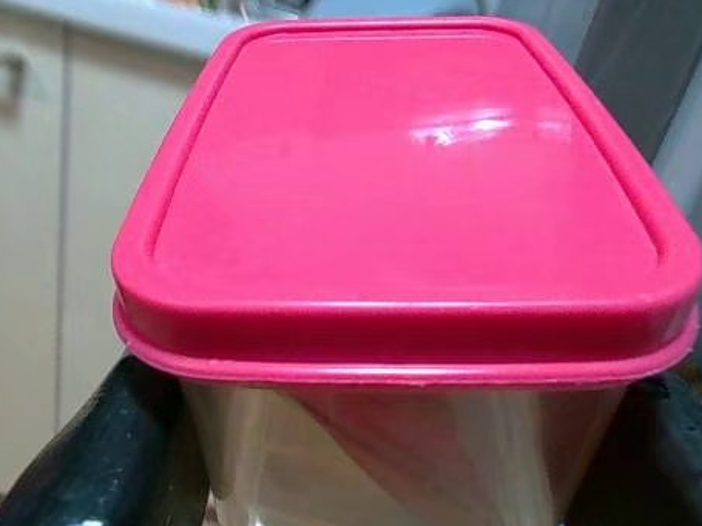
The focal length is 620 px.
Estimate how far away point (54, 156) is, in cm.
65.3
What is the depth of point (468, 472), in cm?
7.9
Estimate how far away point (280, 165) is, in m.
0.08
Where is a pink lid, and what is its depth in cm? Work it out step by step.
Pixel: (377, 201)
Opposite edges: (137, 196), (674, 205)
Size in the image = √((674 - 137)² + (205 - 196)²) = 537 px
Actual size ≈ 6.3 cm
Distance = focal length × actual size / size in the image = 620 × 6.3 / 537 = 7.3 cm
